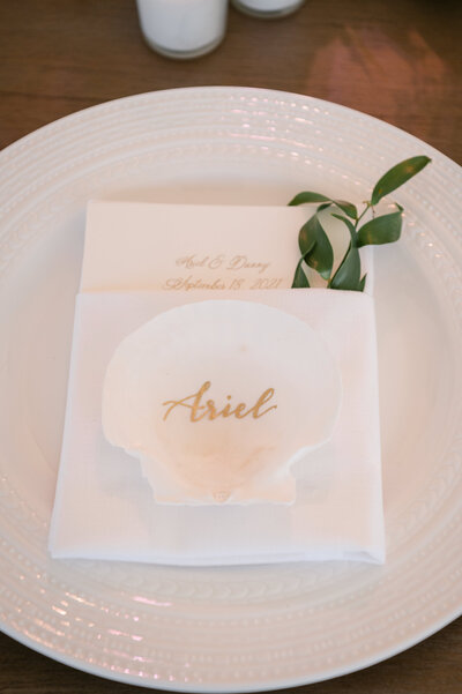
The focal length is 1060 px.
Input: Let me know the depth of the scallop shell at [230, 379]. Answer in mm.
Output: About 507 mm from the camera.
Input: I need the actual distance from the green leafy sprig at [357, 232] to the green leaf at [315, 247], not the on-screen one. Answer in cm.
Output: About 2.7 cm, straight-line.
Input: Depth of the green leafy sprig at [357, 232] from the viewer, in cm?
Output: The camera is 56.2 cm from the green leafy sprig at [357, 232].
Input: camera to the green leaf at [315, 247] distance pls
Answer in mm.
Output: The green leaf at [315, 247] sits about 552 mm away.
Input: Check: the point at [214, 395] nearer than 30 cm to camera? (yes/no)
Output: no
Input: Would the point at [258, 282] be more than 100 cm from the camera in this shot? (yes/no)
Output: no
